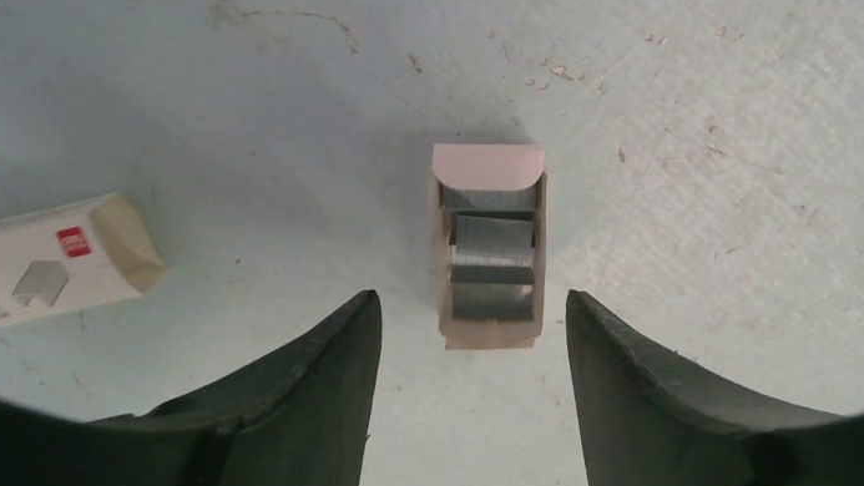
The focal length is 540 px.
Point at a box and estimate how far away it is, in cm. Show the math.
Position in the image: (65, 259)
Edges: (41, 211), (64, 312)
Span in the image = √((64 - 41)² + (312 - 211)²) = 104 px
Physical span ≈ 3.2 cm
Depth = focal length × physical span / span in the image = 540 × 3.2 / 104 = 16.6 cm
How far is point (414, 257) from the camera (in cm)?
17.0
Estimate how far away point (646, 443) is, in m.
0.08
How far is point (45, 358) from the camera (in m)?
0.20
